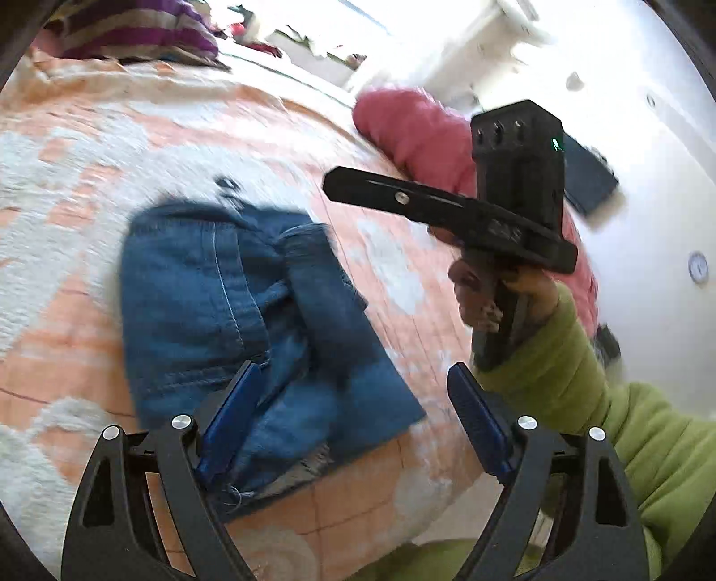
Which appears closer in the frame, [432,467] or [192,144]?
[432,467]

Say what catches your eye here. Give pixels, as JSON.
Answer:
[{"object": "denim pants", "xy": [251, 313]}]

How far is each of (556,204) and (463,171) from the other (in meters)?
0.571

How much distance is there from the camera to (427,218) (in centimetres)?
10.8

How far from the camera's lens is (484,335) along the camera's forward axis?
184mm

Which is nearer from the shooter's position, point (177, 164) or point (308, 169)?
point (177, 164)

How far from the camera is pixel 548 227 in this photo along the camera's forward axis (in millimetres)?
131

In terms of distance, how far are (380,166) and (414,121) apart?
7.39 inches

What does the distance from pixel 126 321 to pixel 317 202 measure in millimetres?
298

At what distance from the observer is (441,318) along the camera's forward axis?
0.356m

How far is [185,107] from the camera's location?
30.1cm

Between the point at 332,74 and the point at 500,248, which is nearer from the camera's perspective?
the point at 500,248

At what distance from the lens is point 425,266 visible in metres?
0.435

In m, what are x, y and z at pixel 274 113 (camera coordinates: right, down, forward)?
(-0.172, -0.382, 0.470)

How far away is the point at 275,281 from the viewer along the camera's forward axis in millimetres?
199

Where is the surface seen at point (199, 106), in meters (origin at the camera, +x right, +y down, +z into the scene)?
(-0.262, -0.316, 0.325)

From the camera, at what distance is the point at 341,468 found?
14.9cm

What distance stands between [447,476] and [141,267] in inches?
11.12
